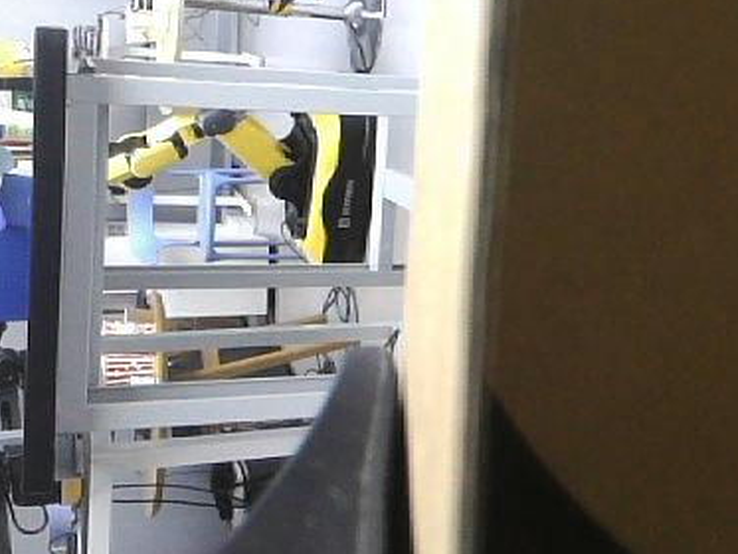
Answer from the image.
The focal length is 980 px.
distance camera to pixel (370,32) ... 3318 mm.
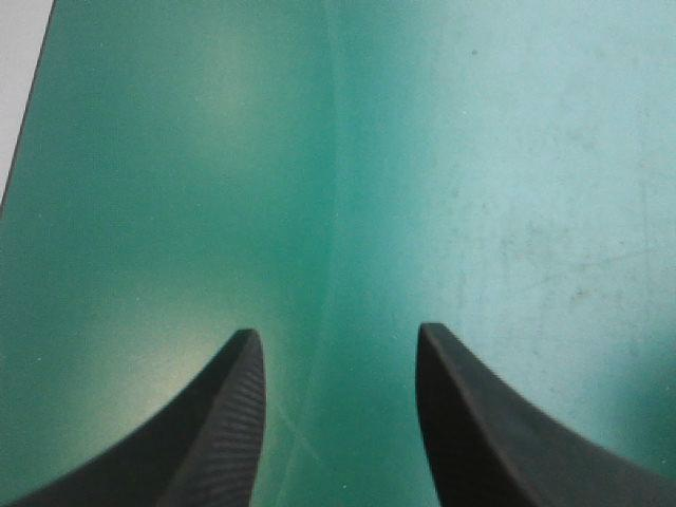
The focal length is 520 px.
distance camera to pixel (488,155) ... 283 mm.
